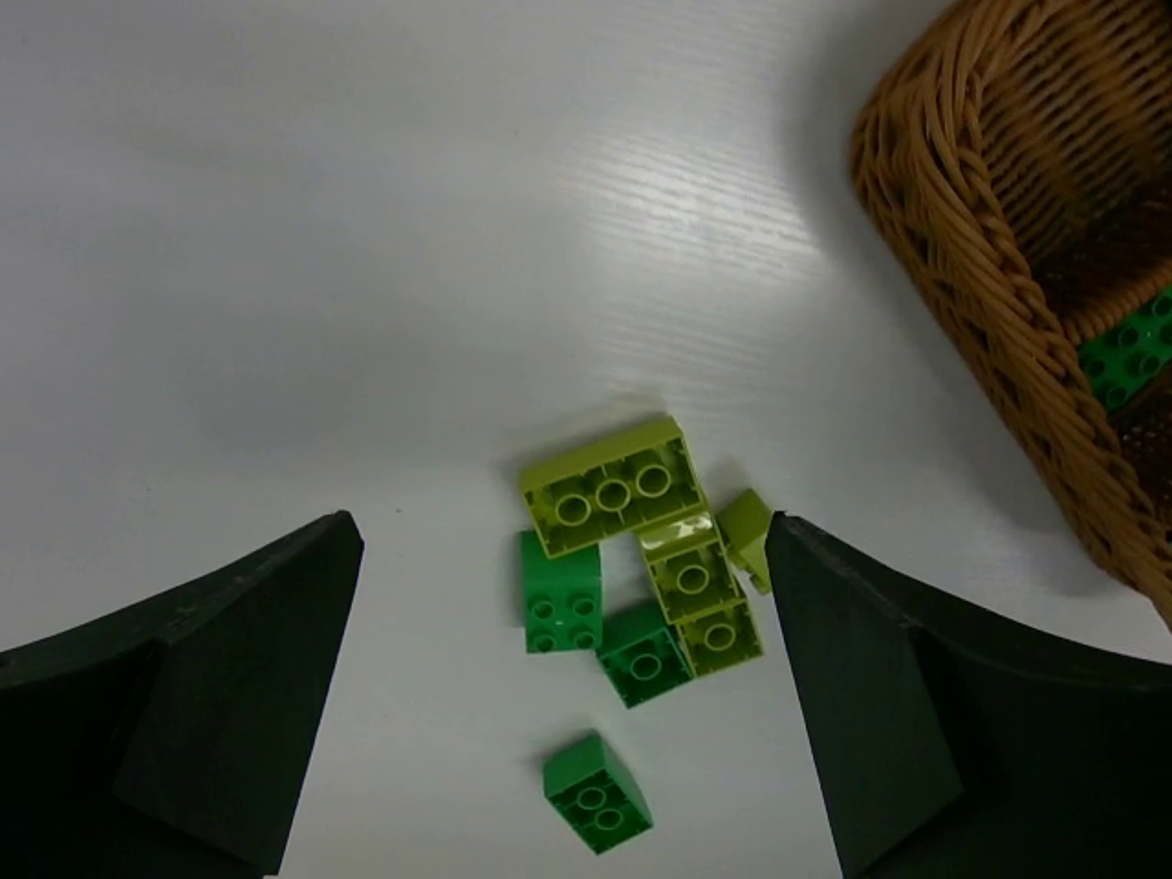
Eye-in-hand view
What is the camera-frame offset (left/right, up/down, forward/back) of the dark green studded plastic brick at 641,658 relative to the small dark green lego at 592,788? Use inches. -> 0.8 inches right, 2.6 inches up, 0.9 inches back.
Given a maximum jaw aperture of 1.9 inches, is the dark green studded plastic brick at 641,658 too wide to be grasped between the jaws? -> No.
